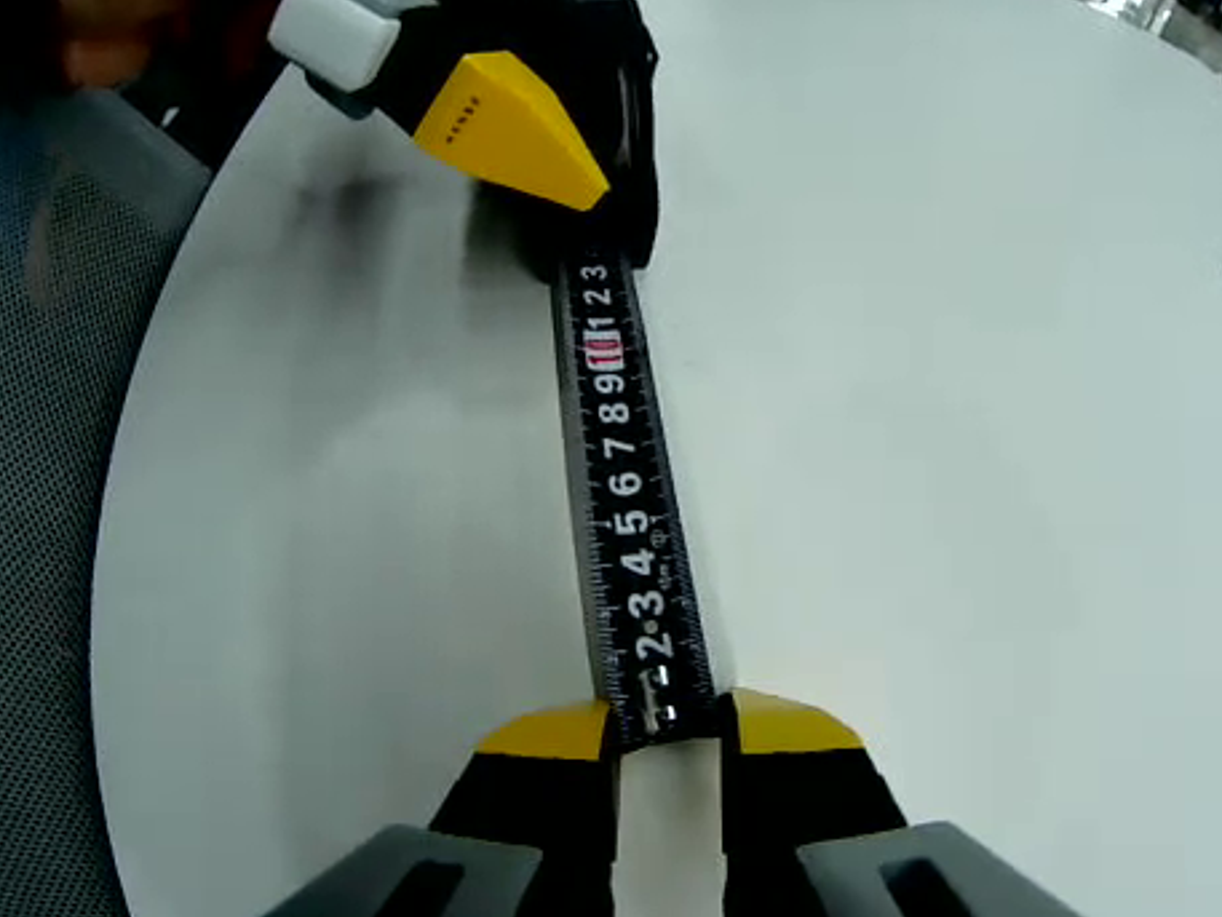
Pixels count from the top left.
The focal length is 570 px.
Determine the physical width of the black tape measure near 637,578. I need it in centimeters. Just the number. 2.4
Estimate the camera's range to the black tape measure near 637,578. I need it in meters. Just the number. 0.123
